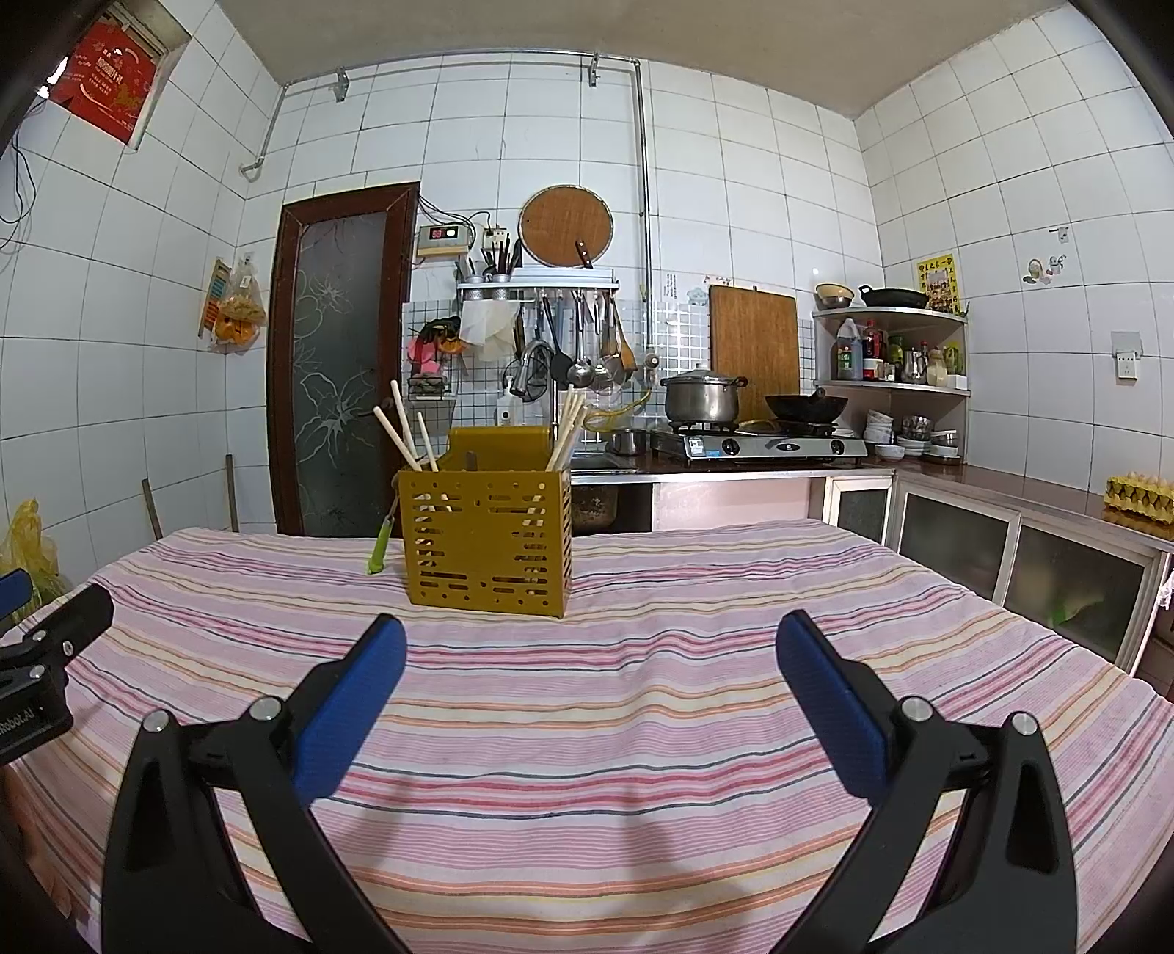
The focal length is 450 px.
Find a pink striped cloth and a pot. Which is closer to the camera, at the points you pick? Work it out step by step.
Pink striped cloth: at (661, 734), depth ≈ 22.8 cm
Pot: at (701, 401), depth ≈ 136.6 cm
Comparison: 22.8 < 136.6
Answer: pink striped cloth
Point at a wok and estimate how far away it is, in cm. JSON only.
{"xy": [804, 408], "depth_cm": 142.8}
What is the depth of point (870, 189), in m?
1.757
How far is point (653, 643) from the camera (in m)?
0.332
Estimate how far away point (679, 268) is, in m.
1.686
